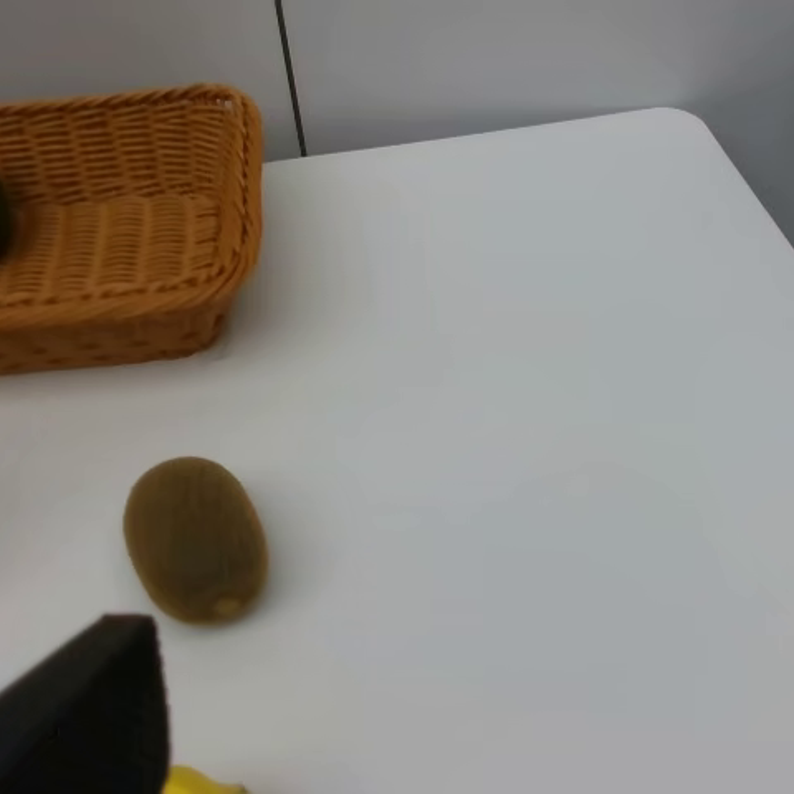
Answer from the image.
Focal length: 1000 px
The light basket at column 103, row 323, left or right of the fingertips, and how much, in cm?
17.2 left
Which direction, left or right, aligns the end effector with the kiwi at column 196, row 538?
left
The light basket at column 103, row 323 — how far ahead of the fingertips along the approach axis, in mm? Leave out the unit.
360
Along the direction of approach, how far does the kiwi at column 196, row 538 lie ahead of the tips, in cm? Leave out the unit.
24.7
